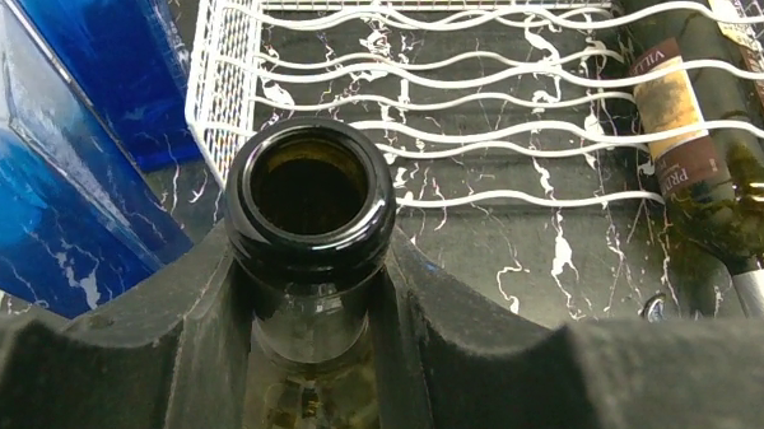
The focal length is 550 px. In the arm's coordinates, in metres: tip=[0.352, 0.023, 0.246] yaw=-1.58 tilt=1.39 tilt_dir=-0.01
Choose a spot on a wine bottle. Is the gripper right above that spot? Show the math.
Wine bottle: pixel (736, 191)
Going straight down, the gripper lands at: (311, 220)
Gap right in the image ≈ 0.242 m
Gap up in the image ≈ 0.078 m
Image right, in the arm's axes = (cos(yaw), sin(yaw)) = (cos(-1.58), sin(-1.58)) = (-0.009, -1.000)
Image up, in the arm's axes = (-sin(yaw), cos(yaw)) = (1.000, -0.009)
Move = gap right * image right + gap up * image up = 0.242 * (-0.009, -1.000) + 0.078 * (1.000, -0.009) = (0.076, -0.243) m
New position = tip + move = (0.352, 0.023) + (0.076, -0.243) = (0.428, -0.220) m
Length of the move = sqrt(0.076^2 + (-0.243)^2) = 0.255 m
Lined up (within 0.02 m)? 0.255 >= 0.02, so no
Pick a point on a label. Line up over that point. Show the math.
Label: pixel (684, 153)
Going straight down, the gripper lands at: (311, 220)
Gap right in the image ≈ 0.224 m
Gap up in the image ≈ 0.107 m
Image right, in the arm's axes = (cos(yaw), sin(yaw)) = (cos(-1.58), sin(-1.58)) = (-0.009, -1.000)
Image up, in the arm's axes = (-sin(yaw), cos(yaw)) = (1.000, -0.009)
Move = gap right * image right + gap up * image up = 0.224 * (-0.009, -1.000) + 0.107 * (1.000, -0.009) = (0.105, -0.225) m
New position = tip + move = (0.352, 0.023) + (0.105, -0.225) = (0.457, -0.202) m
Length of the move = sqrt(0.105^2 + (-0.225)^2) = 0.248 m
Lined up already (within 0.02 m)? 0.248 >= 0.02, so no
